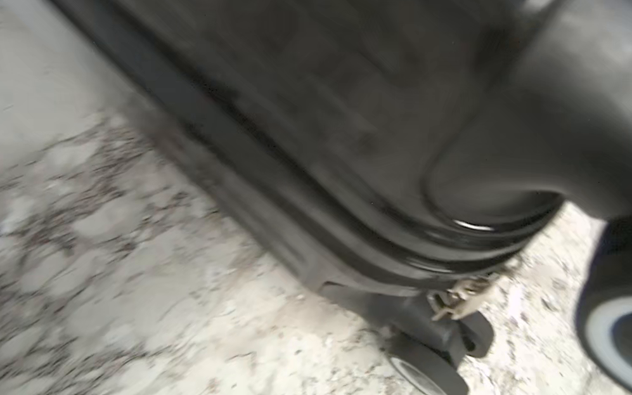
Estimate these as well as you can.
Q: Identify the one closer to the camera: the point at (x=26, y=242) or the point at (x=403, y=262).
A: It looks like the point at (x=403, y=262) is nearer.
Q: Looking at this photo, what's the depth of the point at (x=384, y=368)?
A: 291 mm, roughly.
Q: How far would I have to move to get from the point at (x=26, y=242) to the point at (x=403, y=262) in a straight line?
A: About 233 mm apart.
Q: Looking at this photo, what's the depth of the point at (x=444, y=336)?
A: Its depth is about 241 mm.
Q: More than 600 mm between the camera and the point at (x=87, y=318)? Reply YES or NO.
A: NO
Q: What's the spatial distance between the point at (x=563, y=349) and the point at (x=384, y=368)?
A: Estimated: 158 mm.
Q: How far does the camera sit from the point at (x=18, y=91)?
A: Somewhere near 293 mm.
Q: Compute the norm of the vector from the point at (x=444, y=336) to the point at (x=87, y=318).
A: Just about 204 mm.
